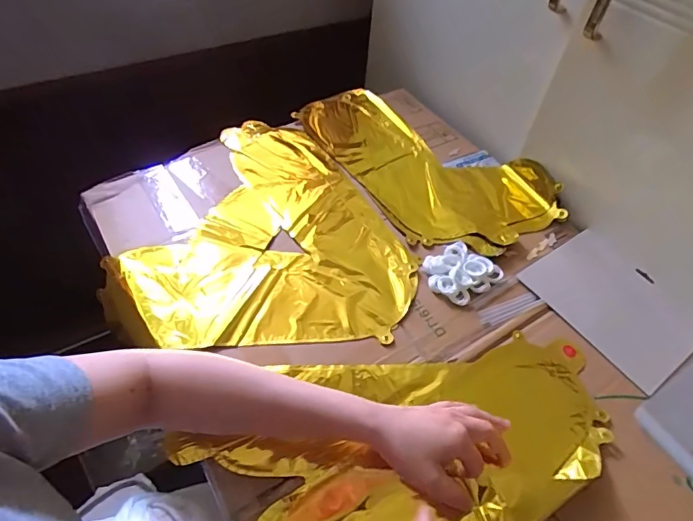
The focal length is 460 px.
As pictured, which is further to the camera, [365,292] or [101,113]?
[101,113]

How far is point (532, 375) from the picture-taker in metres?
0.504

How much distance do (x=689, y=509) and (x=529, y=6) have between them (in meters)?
0.958

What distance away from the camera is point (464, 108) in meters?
1.192

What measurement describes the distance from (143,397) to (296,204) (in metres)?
0.340

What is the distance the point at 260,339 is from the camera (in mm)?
510

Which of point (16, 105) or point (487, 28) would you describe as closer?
point (16, 105)

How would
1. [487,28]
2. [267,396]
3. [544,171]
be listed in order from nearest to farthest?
[267,396] → [544,171] → [487,28]

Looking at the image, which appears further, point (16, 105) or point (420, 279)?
point (16, 105)

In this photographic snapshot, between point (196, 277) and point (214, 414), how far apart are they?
0.215 metres

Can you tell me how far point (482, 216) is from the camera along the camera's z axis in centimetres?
65.4

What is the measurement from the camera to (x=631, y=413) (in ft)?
1.595

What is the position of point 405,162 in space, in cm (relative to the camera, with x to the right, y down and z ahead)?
(9.2, -15.4, 71.9)

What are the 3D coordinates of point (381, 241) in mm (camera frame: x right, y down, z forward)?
(47, -26, 612)

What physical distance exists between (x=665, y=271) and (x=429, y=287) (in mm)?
317

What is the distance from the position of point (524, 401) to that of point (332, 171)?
16.31 inches

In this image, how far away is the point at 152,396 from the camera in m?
0.380

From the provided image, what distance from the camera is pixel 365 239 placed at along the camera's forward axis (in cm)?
61.1

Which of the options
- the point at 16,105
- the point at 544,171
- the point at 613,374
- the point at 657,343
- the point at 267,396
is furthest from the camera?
the point at 16,105

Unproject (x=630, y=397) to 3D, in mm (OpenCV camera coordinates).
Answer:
(310, 150, 501)

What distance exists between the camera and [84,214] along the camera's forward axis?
0.634m

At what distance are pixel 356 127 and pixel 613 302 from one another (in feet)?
1.551

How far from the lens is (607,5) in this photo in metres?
0.518
